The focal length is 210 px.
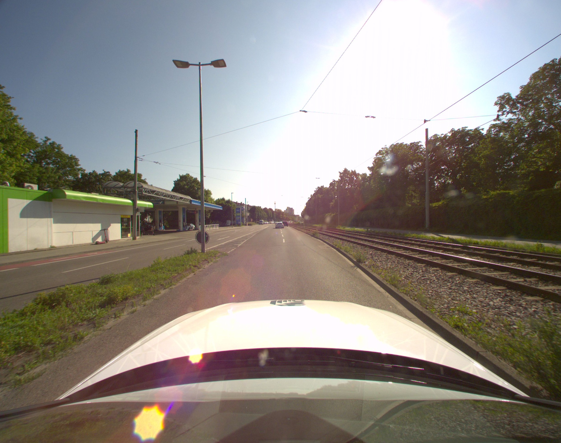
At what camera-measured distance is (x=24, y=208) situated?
1275 centimetres

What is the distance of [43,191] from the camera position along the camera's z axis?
44.9ft

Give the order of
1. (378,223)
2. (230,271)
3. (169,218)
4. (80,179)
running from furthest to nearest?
(169,218) > (80,179) > (378,223) > (230,271)

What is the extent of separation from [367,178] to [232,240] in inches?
1670

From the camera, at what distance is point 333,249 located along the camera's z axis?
1091 centimetres

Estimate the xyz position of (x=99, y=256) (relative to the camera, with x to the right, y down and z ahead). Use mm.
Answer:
(-9569, 1876, 10886)

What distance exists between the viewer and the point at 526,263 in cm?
694

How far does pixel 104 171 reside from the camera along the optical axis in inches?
1842

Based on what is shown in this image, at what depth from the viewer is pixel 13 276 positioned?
22.7ft

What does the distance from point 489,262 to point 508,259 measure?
0.86m

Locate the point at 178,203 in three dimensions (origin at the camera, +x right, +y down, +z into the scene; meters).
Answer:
(-17.51, -2.78, 34.77)

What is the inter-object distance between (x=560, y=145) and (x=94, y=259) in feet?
116

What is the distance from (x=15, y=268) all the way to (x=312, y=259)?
1194 cm

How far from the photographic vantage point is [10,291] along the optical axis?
506 cm

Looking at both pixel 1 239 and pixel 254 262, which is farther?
pixel 1 239

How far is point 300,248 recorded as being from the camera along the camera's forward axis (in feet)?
38.2

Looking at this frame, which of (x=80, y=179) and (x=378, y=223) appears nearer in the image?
(x=378, y=223)

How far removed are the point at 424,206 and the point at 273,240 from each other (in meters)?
17.5

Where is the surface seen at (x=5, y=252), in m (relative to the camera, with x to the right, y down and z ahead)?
(-15.64, 1.81, 11.75)

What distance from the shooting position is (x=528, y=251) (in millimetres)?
8831

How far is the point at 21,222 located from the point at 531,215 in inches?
1218

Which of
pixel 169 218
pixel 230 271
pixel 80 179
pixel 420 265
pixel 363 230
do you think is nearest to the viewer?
pixel 230 271

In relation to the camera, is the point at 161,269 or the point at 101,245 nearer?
the point at 161,269
